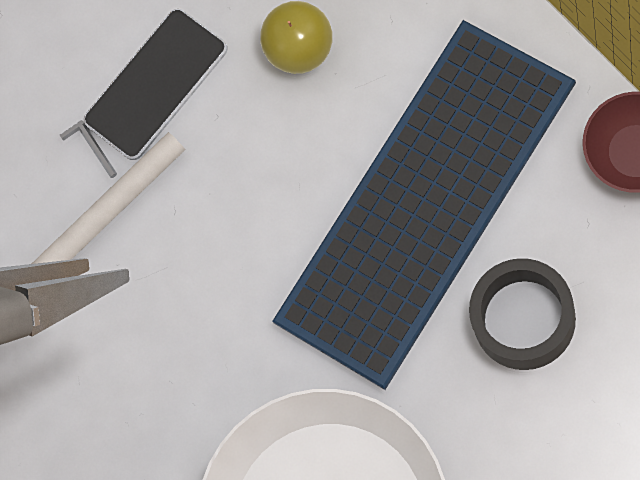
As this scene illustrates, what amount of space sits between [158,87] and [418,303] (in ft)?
1.166

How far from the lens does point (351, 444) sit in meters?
1.972

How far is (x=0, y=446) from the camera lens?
79.99 inches

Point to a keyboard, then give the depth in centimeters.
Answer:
(424, 203), 200.7 centimeters

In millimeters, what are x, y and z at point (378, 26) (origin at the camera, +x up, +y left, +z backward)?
(216, -59, -2079)

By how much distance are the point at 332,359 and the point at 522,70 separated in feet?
1.118

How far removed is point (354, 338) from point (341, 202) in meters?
0.143

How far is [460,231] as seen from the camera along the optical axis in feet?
6.543

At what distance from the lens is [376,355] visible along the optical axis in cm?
197.7

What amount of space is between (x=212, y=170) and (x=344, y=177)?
13.5cm

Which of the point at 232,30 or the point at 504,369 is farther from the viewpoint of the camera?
the point at 232,30

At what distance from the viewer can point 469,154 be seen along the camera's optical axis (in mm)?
2012

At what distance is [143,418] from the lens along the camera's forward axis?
2.015 m

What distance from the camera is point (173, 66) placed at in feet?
6.874

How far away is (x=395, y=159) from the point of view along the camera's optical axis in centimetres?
202.4

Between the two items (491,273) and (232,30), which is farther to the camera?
(232,30)

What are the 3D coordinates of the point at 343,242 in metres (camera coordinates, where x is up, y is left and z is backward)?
(-0.002, -0.023, -2.013)
